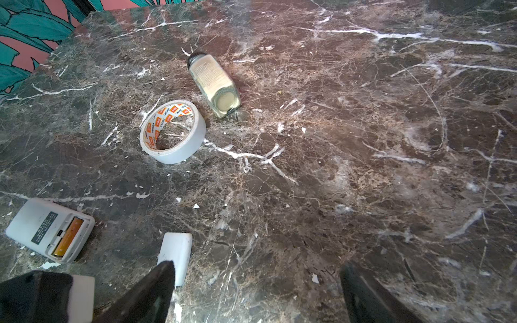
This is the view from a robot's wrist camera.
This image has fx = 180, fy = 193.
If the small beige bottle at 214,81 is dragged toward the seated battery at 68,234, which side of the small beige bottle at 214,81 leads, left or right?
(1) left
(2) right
1
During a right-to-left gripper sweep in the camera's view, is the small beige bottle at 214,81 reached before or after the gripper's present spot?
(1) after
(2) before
1
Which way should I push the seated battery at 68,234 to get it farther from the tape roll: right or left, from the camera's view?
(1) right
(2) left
2
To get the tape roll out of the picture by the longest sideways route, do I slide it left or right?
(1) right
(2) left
1
